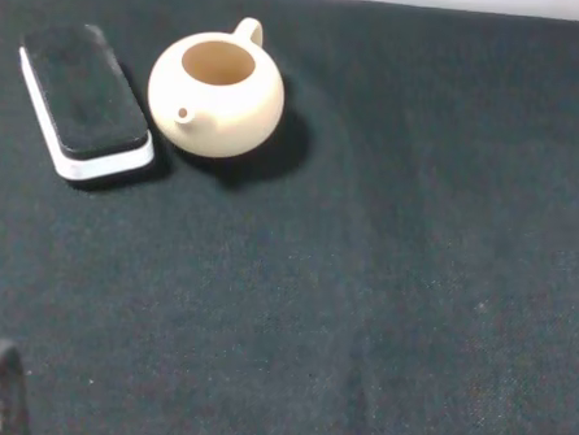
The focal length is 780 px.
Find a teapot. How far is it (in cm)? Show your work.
Location: (217, 95)
Opposite edges: (152, 116), (280, 73)
Size in the image = √((280 − 152)² + (116 − 73)²) = 135 px
True size ≈ 8.5 cm
Depth = focal length × true size / size in the image = 780 × 8.5 / 135 = 49.1 cm
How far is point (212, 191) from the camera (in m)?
0.491
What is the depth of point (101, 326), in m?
0.422
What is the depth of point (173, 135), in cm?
47.8
